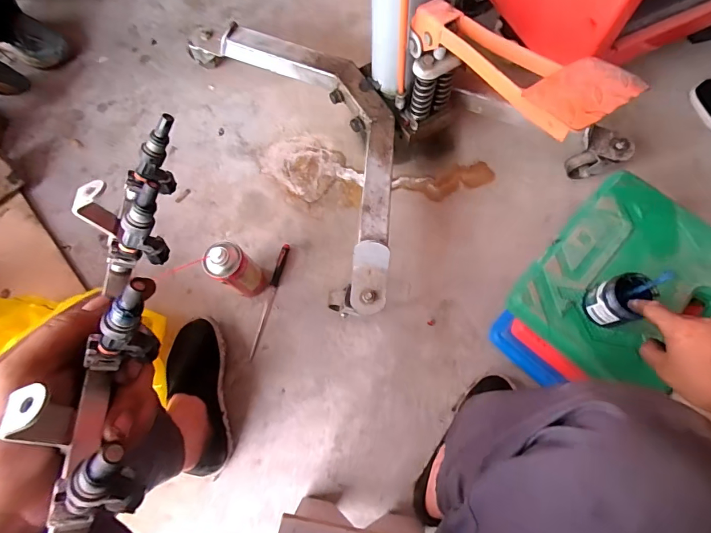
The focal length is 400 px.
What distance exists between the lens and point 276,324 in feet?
2.545

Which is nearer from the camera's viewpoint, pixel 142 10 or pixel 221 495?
pixel 221 495

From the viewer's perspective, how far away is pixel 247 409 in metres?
0.736

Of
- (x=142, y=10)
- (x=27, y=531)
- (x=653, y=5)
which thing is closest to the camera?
(x=27, y=531)

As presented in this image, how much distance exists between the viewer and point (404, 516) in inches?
26.19

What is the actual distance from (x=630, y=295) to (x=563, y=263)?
0.312ft

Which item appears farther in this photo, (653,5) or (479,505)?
(653,5)

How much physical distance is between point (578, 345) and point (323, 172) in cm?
58.0

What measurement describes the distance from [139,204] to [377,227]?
465 mm

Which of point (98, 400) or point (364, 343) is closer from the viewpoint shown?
point (98, 400)

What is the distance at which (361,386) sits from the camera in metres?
0.733

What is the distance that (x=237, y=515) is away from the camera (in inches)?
27.43

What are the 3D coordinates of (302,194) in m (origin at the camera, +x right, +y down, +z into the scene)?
(-0.112, -0.156, 0.856)

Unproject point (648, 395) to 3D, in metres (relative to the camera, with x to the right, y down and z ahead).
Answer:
(0.196, 0.085, 0.271)

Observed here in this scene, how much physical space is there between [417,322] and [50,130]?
93.9cm

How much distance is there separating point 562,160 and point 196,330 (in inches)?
31.61

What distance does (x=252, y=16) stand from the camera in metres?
1.013

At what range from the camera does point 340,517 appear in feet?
2.125

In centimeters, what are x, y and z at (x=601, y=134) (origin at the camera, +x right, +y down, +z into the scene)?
(48.0, -25.9, 76.1)

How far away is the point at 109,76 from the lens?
0.914 m

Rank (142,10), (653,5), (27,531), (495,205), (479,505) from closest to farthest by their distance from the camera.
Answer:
(27,531) < (479,505) < (653,5) < (495,205) < (142,10)

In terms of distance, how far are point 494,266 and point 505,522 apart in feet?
1.863

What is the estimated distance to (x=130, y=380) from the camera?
0.252 m
